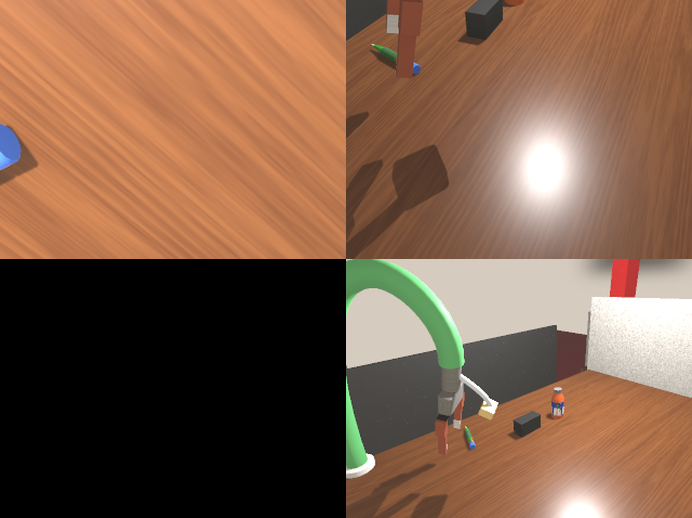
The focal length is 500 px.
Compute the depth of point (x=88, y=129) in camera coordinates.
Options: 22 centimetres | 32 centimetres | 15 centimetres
22 centimetres
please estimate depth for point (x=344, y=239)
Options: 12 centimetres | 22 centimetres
22 centimetres
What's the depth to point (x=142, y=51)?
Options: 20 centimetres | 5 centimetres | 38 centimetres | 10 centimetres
20 centimetres
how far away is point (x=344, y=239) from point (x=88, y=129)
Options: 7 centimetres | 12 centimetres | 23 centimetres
12 centimetres
